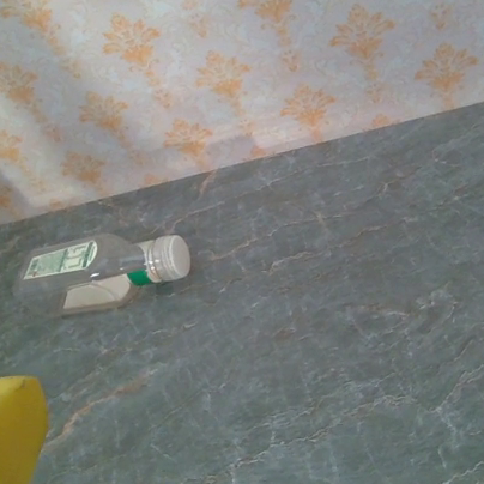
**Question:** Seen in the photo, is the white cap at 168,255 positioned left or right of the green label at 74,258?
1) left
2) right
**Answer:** 2

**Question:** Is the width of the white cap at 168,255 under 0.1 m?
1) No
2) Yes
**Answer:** 2

